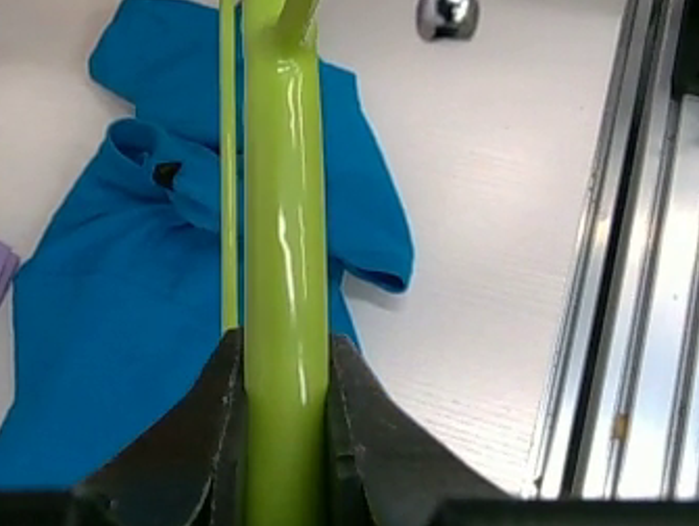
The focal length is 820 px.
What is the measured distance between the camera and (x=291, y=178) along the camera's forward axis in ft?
0.38

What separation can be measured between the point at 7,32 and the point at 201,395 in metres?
0.55

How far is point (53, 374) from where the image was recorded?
433mm

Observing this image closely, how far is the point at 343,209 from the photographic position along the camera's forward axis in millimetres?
469

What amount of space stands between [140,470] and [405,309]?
1.354 ft

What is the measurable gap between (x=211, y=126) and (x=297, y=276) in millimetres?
379

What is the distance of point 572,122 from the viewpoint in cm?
53.6

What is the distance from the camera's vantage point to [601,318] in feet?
1.61

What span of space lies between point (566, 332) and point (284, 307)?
0.40 meters

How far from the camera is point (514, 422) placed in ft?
1.53

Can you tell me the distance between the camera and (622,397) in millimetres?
472

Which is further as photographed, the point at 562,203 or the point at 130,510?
the point at 562,203

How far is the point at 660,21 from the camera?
56.4 cm

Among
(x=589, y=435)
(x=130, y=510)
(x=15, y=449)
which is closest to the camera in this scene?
(x=130, y=510)

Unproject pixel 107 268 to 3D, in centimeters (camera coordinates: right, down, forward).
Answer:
(-13.8, 0.3, 45.7)

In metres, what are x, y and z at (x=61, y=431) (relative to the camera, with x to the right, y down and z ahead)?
(-0.153, 0.089, 0.424)

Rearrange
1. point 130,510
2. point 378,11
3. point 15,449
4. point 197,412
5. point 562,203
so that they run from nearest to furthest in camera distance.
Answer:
1. point 130,510
2. point 197,412
3. point 15,449
4. point 562,203
5. point 378,11

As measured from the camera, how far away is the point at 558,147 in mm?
530

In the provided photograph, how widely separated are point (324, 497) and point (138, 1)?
0.51 m

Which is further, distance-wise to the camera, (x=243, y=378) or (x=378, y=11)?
(x=378, y=11)

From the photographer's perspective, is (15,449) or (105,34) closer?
(15,449)

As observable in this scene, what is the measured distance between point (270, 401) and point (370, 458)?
25 mm

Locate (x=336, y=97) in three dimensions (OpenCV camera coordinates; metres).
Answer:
(-0.008, -0.103, 0.504)
